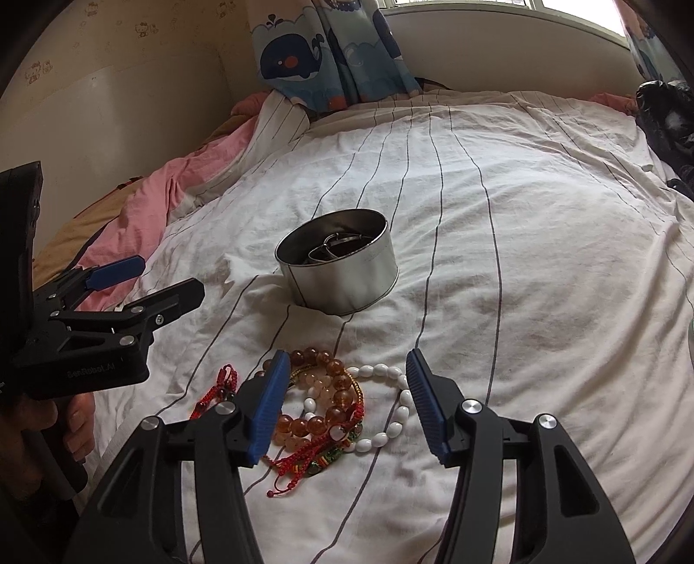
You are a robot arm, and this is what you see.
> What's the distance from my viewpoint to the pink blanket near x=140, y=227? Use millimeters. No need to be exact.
About 359mm.
